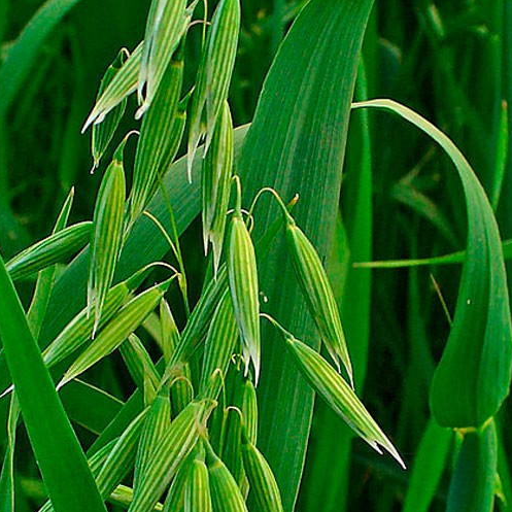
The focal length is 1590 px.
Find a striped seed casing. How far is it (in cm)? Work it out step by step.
Position in the image: (107, 234)
Edge pixels: (93, 333), (124, 141)
Size in the image = sqrt((124 - 93)^2 + (333 - 141)^2) = 194 px
Real size: about 2.5 cm
Depth = focal length * real size / size in the image = 1590 * 2.5 / 194 = 20.5 cm
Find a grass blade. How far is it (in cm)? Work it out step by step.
Position in the image: (476, 304)
Edge pixels: (433, 125), (482, 421)
Size in the image = sqrt((482 - 433)^2 + (421 - 125)^2) = 300 px
Real size: about 4.3 cm
Depth = focal length * real size / size in the image = 1590 * 4.3 / 300 = 22.8 cm
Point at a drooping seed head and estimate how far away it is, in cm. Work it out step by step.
Position in the image: (243, 287)
Edge pixels: (237, 182), (256, 382)
Size in the image = sqrt((256 - 237)^2 + (382 - 182)^2) = 201 px
Real size: about 2.4 cm
Depth = focal length * real size / size in the image = 1590 * 2.4 / 201 = 19.0 cm
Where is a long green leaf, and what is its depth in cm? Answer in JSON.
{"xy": [74, 500], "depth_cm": 19.7}
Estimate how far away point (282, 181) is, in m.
0.230
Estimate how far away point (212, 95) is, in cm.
19.1
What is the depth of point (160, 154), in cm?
20.1
